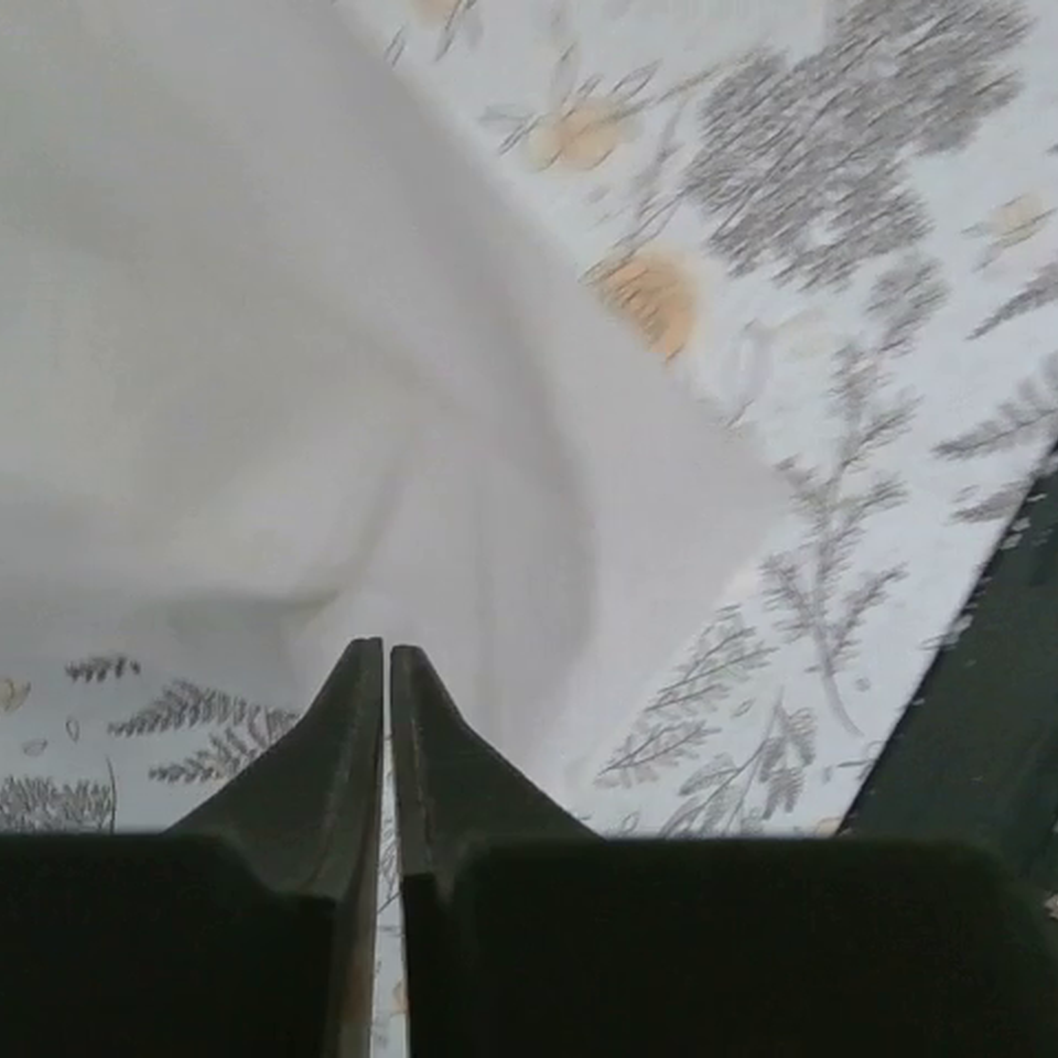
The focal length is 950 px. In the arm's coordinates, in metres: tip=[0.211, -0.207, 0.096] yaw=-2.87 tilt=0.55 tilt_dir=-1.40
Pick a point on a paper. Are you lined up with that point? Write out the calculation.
Paper: pixel (34, 340)
Spot straight below the gripper: (374, 499)
Offset right in the picture ≈ -0.078 m
Offset up in the picture ≈ 0.039 m
Picture right, in the arm's axes = (cos(yaw), sin(yaw)) = (cos(-2.87), sin(-2.87)) = (-0.963, -0.268)
Picture up, in the arm's axes = (-sin(yaw), cos(yaw)) = (0.268, -0.963)
Move = offset right · picture right + offset up · picture up = -0.078 · (-0.963, -0.268) + 0.039 · (0.268, -0.963) = (0.086, -0.017) m
New position = tip + move = (0.211, -0.207) + (0.086, -0.017) = (0.297, -0.224) m
Length of the move = √(0.086² + (-0.017)²) = 0.088 m
Lined up (within 0.02 m)? 0.088 ≥ 0.02, so no
